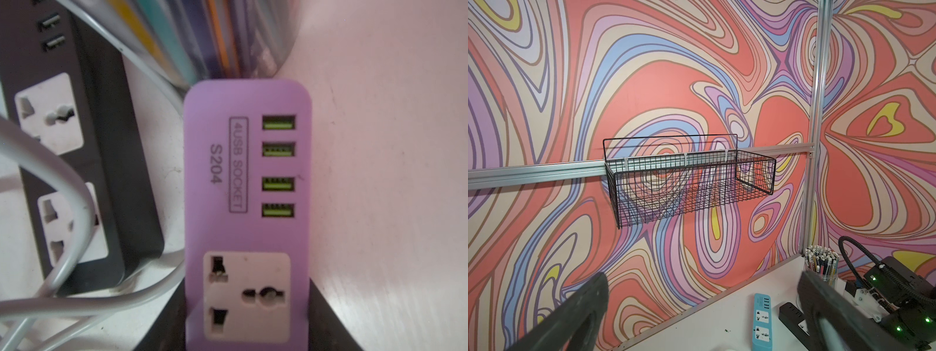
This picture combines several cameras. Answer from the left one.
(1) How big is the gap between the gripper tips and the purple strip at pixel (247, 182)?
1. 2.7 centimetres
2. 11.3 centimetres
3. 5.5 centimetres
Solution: 3
